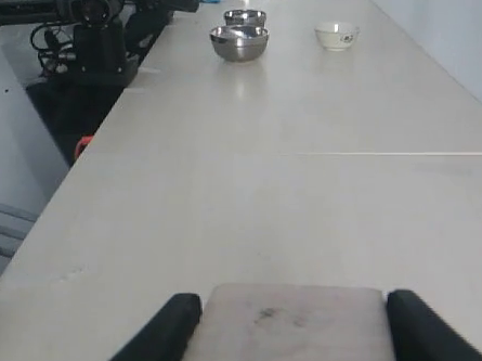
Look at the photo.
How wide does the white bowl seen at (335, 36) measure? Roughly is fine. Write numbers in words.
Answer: Nine centimetres
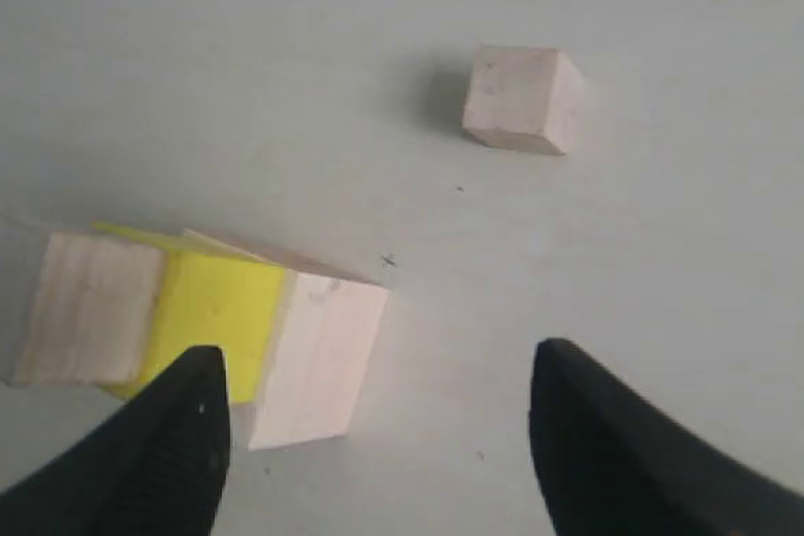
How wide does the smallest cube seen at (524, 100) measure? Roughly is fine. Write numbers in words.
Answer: Six centimetres
